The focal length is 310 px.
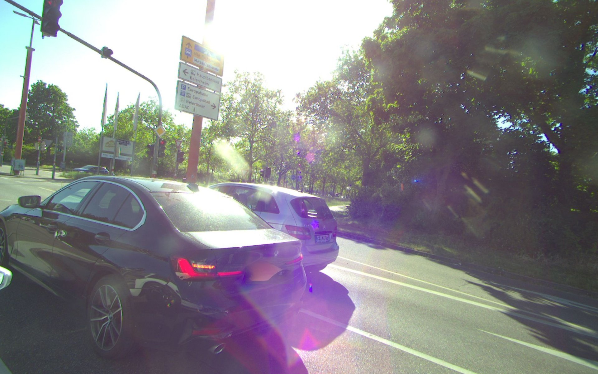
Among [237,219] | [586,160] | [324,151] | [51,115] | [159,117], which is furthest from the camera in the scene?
[51,115]

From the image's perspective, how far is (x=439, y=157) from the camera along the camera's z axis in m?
13.4

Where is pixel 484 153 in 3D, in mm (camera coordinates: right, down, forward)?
(8322, -1814, 13899)

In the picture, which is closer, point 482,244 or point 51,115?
point 482,244

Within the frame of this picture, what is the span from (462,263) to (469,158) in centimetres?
436

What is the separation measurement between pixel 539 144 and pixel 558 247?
3537 millimetres

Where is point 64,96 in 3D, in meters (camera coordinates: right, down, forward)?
(-42.04, -16.90, 54.68)

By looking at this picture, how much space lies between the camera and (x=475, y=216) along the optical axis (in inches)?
509

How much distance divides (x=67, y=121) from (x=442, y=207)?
69.3 meters

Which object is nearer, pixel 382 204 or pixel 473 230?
pixel 473 230

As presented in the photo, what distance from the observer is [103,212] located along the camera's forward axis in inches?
129

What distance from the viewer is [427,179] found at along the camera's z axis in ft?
55.4

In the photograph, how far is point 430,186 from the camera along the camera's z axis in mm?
16080

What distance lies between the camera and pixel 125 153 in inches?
1369

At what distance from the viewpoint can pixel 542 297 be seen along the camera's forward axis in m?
6.96

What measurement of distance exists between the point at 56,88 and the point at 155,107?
1234 inches

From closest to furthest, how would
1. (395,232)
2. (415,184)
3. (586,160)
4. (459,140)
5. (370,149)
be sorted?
(586,160)
(459,140)
(395,232)
(415,184)
(370,149)

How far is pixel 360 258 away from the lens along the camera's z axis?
8684 millimetres

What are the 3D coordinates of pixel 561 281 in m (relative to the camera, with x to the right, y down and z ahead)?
(7.11, 2.25, 8.38)

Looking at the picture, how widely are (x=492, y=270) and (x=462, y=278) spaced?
2.22m

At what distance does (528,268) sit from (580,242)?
11.1 ft

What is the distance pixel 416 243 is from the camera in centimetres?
1210

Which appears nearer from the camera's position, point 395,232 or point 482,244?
point 482,244
